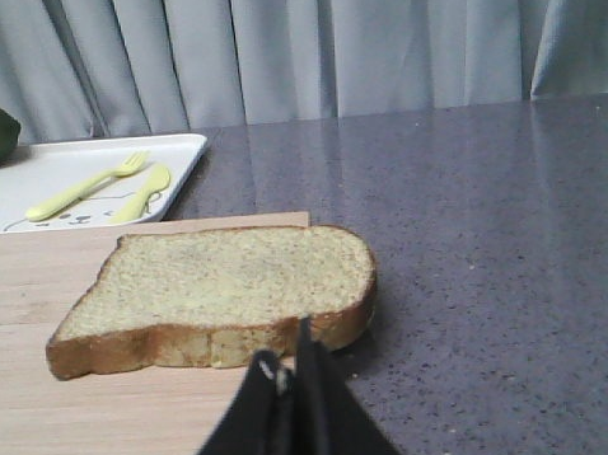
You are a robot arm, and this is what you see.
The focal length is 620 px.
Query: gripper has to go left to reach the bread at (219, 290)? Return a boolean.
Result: true
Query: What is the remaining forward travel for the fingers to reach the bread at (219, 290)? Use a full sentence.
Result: Along the tool axis, the bread at (219, 290) sits beyond the tool tip by 16.6 centimeters.
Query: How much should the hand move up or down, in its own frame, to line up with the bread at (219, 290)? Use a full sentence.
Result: The gripper's vertical error to the bread at (219, 290), expressed in its own frame, is 6.1 centimeters down.
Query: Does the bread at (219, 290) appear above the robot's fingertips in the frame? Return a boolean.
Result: True.
